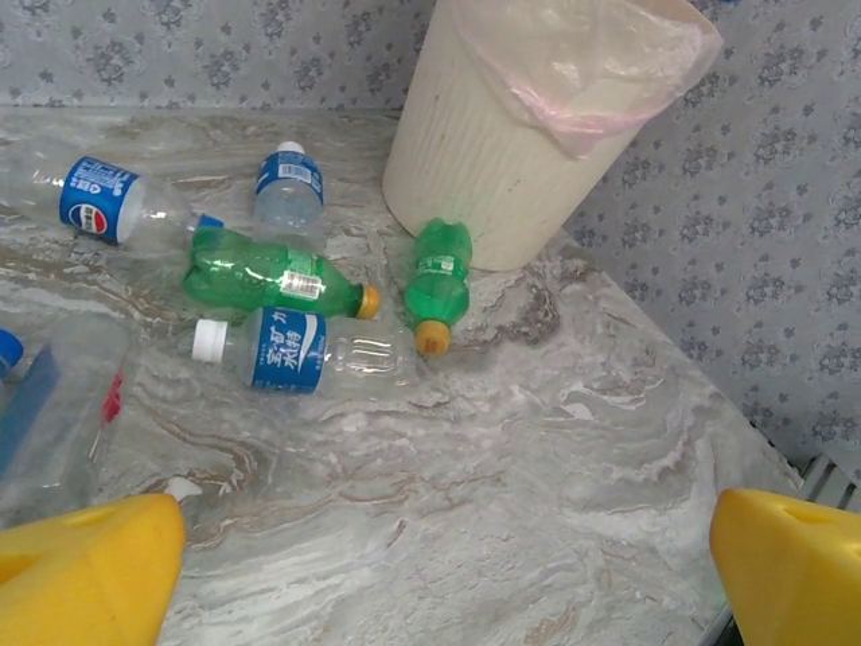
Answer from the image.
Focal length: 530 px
**Question:** quick one: does the white cap at [210, 333] move right or left to get to the green bottle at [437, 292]?
**Answer:** right

**Question:** With the green label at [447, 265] as the goal, is the required motion of the white cap at [210, 333] to the left or to the right in the image?
**Answer:** right

**Question:** From the white cap at [210, 333], which vertical direction in the image leads to the bin at [482, 160]? Say up or down.
**Answer:** up

**Question:** In relation to the bin at [482, 160], is the white cap at [210, 333] right or left in the image?
**Answer:** left

**Question:** Up or down in the image: which way must the bin at [482, 160] move to reach the green bottle?
**Answer:** down

**Question:** To be placed on the green label, does the bin at [482, 160] have to go down or up in the frame?
**Answer:** down

**Question:** Would the white cap at [210, 333] be narrow enough to fit between fingers spread 3.8 centimetres apart? Reply YES or NO.
**Answer:** YES.

**Question:** Robot gripper fingers open to 3 centimetres: is the green bottle narrow enough to fit between them? Reply YES or NO.
**Answer:** NO.

